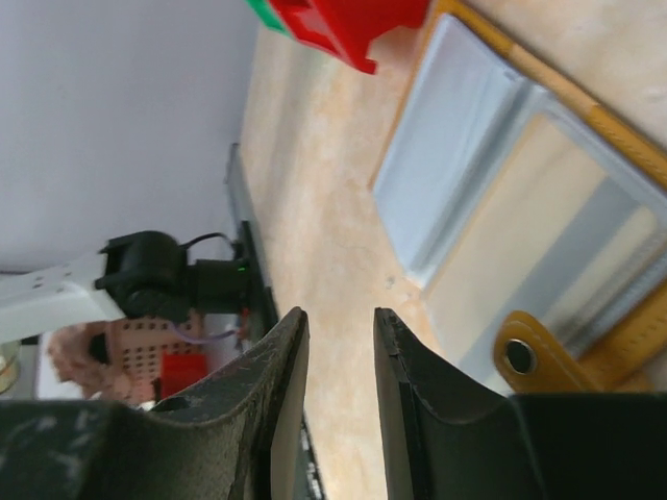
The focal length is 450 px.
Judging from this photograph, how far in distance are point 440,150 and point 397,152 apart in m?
0.037

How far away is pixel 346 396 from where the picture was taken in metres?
0.281

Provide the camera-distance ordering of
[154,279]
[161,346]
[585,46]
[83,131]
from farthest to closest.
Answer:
1. [161,346]
2. [83,131]
3. [154,279]
4. [585,46]

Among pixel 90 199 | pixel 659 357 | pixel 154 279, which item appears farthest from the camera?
pixel 90 199

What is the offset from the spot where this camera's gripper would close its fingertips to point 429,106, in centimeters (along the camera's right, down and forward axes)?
(3.7, -8.1, 3.8)

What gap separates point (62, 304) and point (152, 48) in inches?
15.06

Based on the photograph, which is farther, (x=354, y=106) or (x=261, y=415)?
(x=354, y=106)

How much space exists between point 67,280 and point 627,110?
486 mm

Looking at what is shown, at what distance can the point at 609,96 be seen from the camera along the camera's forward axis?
0.400ft

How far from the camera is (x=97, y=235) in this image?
788 millimetres

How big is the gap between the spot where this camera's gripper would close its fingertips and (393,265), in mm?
89

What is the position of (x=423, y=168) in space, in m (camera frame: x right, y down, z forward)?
(0.038, -0.035, 0.189)

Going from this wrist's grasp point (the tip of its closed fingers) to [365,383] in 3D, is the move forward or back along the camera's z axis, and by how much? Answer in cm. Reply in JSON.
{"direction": "forward", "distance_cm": 10.7}

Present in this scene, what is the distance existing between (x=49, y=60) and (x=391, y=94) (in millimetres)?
581

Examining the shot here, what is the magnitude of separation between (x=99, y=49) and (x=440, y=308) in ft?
2.121

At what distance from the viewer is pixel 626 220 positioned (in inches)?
4.21

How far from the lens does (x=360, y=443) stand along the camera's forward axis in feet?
0.848

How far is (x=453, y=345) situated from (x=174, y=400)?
0.115 meters

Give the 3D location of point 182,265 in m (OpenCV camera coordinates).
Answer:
(-0.159, 0.016, 0.486)

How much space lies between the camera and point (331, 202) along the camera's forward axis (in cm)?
32.1

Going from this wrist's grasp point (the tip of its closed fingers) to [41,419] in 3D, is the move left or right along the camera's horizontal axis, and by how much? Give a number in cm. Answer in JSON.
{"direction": "left", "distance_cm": 2.5}

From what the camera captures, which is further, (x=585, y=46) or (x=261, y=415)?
(x=585, y=46)

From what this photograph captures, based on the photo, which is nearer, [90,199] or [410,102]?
[410,102]

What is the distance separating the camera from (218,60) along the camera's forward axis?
2.193ft

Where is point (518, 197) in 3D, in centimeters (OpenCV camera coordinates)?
(5.9, -1.7, 14.1)

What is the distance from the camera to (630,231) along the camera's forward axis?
4.18 inches

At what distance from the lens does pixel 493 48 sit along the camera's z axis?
0.159 meters
